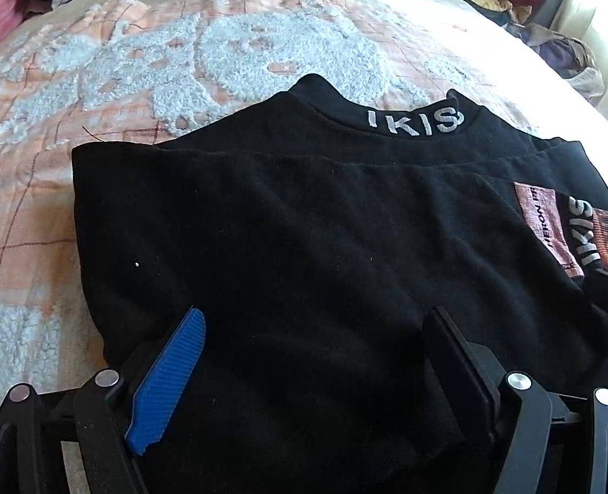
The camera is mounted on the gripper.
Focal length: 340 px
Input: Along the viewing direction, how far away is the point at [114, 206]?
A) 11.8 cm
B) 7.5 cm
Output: A
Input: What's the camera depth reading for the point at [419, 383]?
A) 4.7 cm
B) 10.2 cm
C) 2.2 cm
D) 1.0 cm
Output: B
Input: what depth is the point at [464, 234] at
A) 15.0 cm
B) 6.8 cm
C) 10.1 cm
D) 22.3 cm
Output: A
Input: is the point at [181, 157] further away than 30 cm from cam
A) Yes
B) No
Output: B
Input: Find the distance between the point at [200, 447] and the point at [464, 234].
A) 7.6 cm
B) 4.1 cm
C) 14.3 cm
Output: C
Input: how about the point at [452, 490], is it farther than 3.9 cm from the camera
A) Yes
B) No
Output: A
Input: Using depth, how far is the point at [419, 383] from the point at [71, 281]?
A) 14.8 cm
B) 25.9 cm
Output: A
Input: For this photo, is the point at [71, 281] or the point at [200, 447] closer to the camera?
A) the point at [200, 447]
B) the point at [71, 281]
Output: A
